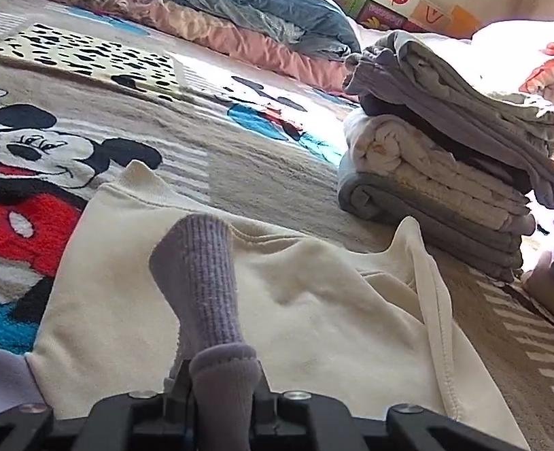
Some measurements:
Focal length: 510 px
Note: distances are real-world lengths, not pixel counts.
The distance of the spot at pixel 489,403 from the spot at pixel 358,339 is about 4in.
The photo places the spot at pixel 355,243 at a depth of 18in.
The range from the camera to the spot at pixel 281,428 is 4in.
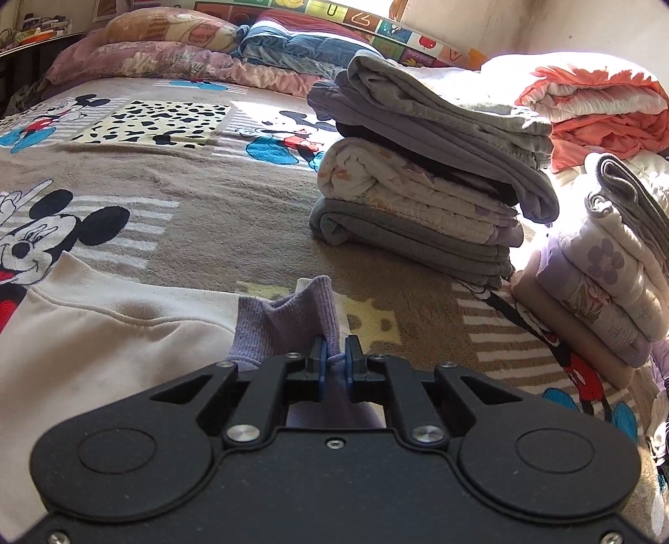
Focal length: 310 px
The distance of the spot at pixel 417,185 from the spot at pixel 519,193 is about 4in.
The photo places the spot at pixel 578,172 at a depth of 21in.
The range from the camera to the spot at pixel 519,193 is 11in.
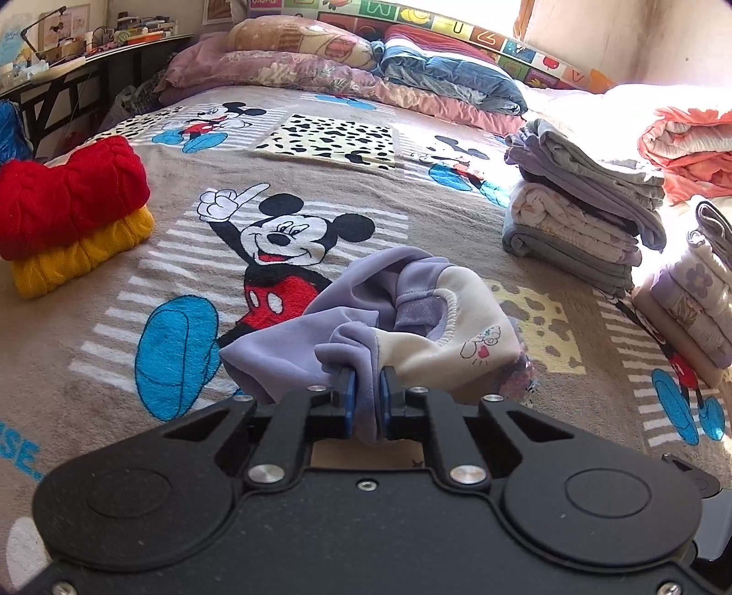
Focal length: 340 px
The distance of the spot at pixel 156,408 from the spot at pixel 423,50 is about 53in.
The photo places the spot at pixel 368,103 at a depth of 38in.
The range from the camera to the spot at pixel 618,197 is 14in.
